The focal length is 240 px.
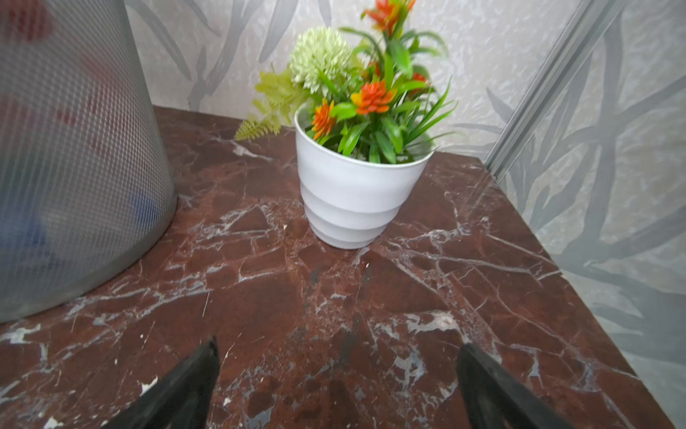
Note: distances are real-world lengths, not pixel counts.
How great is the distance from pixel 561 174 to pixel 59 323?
0.61m

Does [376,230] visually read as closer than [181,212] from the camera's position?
Yes

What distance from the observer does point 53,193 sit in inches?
6.09

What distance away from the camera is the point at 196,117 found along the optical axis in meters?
0.42

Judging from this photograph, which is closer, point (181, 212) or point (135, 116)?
point (135, 116)

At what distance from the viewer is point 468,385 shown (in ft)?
0.28

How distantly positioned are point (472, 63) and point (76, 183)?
0.52 meters

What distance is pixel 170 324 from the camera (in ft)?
0.63

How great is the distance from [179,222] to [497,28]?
0.51 metres

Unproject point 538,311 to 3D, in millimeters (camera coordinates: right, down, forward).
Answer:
(214, 93, 252)

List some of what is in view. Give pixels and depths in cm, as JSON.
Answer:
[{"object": "white flower pot", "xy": [352, 201], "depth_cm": 20.4}, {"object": "bin wall", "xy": [74, 167], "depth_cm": 16.0}]

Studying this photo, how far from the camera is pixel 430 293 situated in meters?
0.25

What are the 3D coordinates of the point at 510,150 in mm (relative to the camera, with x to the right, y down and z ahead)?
(335, -117, 459)

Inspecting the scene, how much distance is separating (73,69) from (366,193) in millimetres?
200

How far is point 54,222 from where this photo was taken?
160mm

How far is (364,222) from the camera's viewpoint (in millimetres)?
226

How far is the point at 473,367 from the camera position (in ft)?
0.27

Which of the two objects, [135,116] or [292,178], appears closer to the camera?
[135,116]
